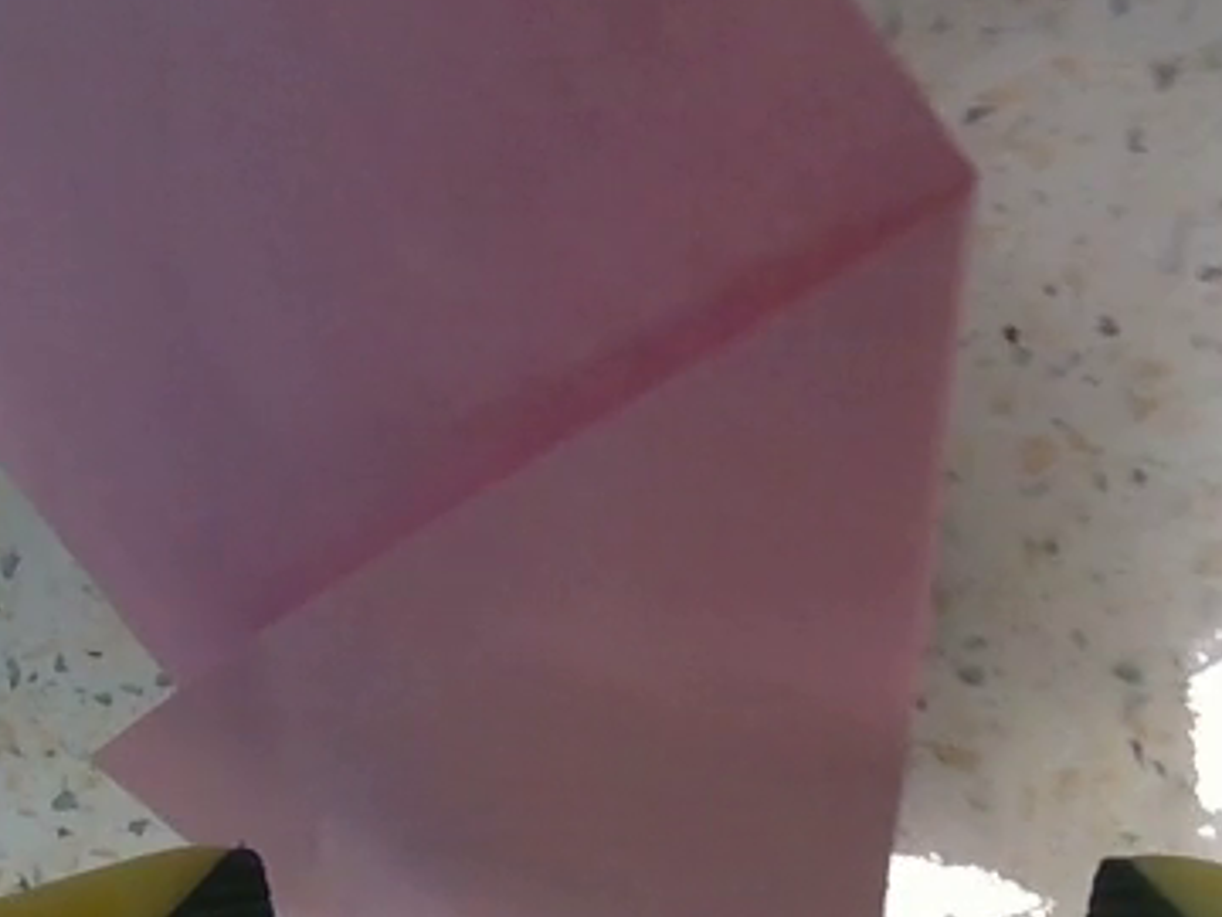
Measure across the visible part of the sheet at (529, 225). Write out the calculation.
True span ≈ 9.4 cm
Edges: (60, 529), (857, 13)
Span in pixels = sqrt((857 - 60)^2 + (529 - 13)^2) = 949 px
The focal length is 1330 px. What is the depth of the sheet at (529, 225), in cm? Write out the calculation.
Depth = focal length * true span / span in pixels = 1330 * 9.4 / 949 = 13.2 cm
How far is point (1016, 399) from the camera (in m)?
0.12
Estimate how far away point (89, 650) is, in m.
0.14
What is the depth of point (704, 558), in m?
0.13
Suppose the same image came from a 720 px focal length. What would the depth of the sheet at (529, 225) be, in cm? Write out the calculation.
Depth = focal length * true span / span in pixels = 720 * 9.4 / 949 = 7.1 cm
